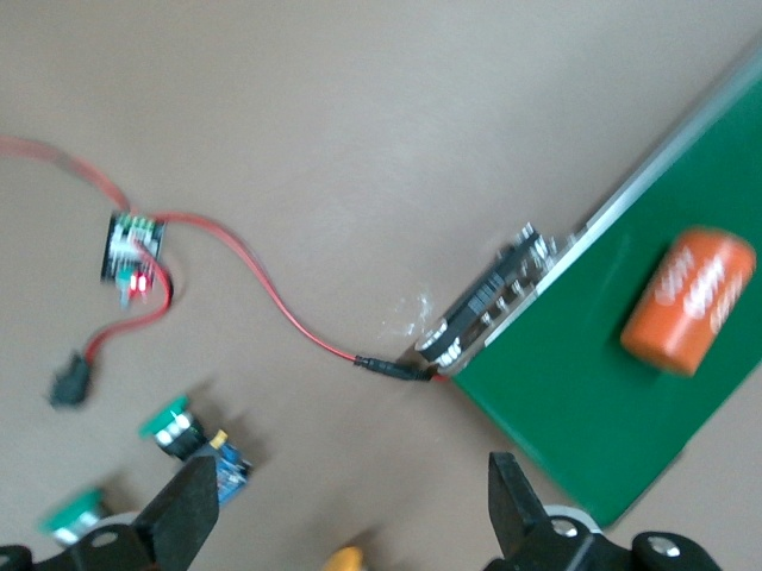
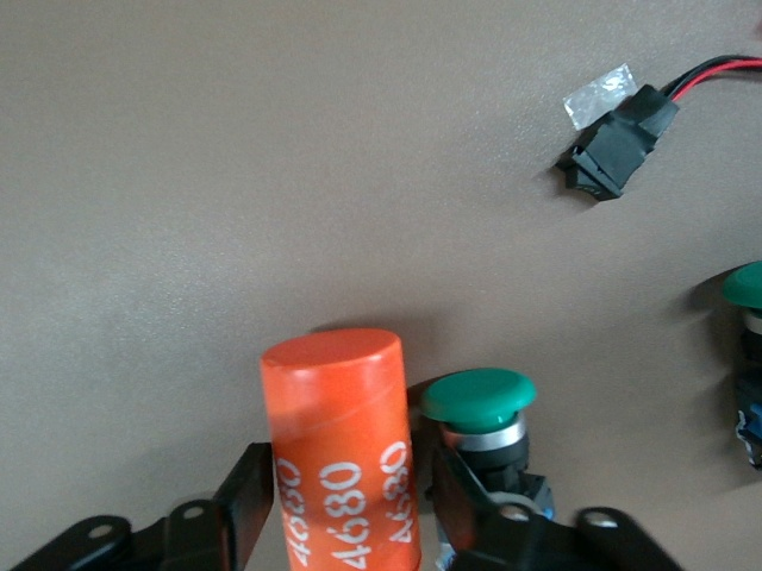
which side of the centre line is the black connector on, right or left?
Right.

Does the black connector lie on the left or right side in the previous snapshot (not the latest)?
Left.

